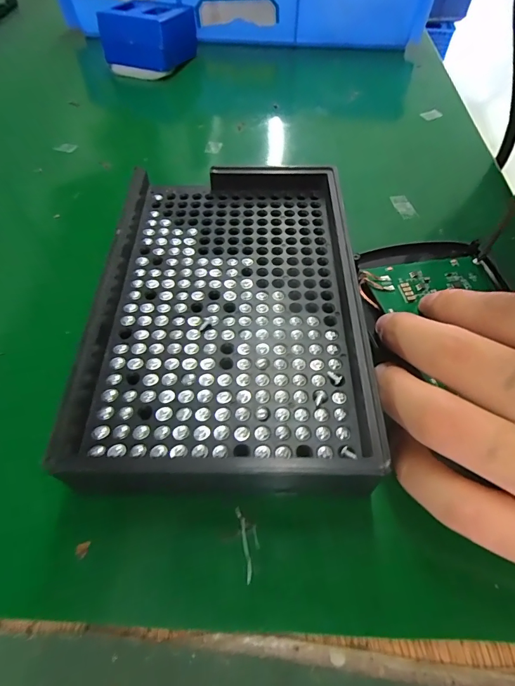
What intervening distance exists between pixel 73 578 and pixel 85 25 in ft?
1.28

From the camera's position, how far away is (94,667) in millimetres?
95

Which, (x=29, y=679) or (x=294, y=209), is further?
(x=294, y=209)

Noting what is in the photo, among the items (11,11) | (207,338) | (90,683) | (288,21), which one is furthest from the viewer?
(11,11)

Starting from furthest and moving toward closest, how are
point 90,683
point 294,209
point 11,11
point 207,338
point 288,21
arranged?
1. point 11,11
2. point 288,21
3. point 294,209
4. point 207,338
5. point 90,683

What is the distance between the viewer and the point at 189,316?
141 mm

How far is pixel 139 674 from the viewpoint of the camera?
0.311 feet

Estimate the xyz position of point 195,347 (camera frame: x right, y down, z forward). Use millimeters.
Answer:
(-21, 1, 133)

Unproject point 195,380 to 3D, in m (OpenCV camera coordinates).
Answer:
(-0.020, 0.012, 0.126)

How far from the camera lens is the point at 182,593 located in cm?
10.5

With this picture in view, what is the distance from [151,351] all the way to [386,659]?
108 millimetres

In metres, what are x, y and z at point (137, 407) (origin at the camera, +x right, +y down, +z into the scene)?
(-0.037, 0.020, 0.120)

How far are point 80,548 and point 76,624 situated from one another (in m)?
0.02

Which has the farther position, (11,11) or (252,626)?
(11,11)

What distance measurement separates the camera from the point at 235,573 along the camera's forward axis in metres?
0.11

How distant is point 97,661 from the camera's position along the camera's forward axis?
9.6cm

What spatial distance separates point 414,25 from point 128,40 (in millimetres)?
208

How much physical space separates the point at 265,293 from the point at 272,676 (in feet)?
0.37

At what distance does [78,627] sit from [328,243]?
0.15 meters

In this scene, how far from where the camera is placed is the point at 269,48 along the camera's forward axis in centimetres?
31.8

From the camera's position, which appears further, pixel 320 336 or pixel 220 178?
pixel 220 178

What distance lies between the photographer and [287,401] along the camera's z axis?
12.2 centimetres

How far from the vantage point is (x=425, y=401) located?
103 millimetres
